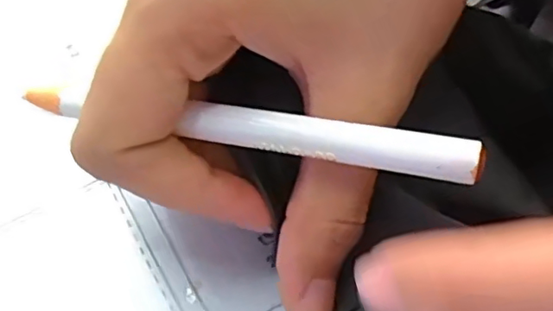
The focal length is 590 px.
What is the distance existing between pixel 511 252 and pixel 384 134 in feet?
0.18

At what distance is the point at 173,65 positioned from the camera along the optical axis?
0.404ft

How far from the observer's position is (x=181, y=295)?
15.7 centimetres

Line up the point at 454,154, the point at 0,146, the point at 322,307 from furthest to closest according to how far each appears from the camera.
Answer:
the point at 0,146 → the point at 322,307 → the point at 454,154

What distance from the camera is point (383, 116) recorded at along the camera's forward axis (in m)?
0.14

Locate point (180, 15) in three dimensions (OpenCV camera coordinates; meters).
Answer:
(-0.019, -0.028, 0.119)

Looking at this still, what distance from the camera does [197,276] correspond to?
16.0 centimetres

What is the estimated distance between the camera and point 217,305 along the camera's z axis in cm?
15.6

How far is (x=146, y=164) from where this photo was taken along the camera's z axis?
0.428ft

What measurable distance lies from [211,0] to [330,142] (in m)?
0.04

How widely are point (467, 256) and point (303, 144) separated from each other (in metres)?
0.06

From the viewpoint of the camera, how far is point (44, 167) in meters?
0.17

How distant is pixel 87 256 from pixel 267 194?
0.06 metres

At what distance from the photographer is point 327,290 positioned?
0.14 meters

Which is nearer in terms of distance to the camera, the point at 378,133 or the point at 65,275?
the point at 378,133

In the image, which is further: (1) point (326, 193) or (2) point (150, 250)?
(2) point (150, 250)

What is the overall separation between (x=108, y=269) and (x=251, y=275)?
3.9 cm

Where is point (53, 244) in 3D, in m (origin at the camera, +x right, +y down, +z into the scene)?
(-0.062, 0.025, 0.165)

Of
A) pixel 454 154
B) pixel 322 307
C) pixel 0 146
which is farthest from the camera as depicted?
pixel 0 146

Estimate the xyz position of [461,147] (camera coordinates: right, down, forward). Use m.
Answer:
(0.039, -0.002, 0.124)

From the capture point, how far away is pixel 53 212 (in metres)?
0.17

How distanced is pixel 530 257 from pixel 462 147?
49 millimetres

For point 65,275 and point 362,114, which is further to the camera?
point 65,275
